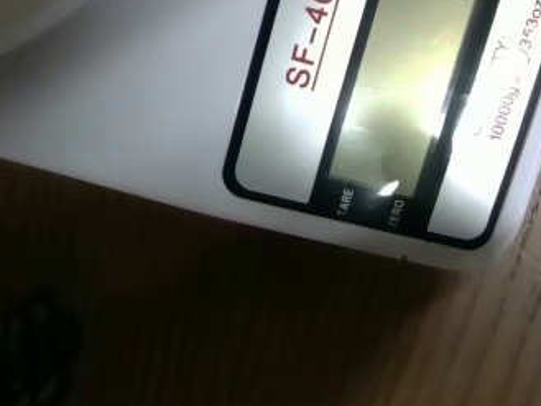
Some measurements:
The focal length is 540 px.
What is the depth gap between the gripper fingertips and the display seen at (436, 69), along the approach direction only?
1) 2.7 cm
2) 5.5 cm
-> 1
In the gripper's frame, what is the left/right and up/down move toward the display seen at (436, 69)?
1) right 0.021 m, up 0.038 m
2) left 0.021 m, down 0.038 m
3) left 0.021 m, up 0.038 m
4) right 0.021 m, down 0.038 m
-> 1
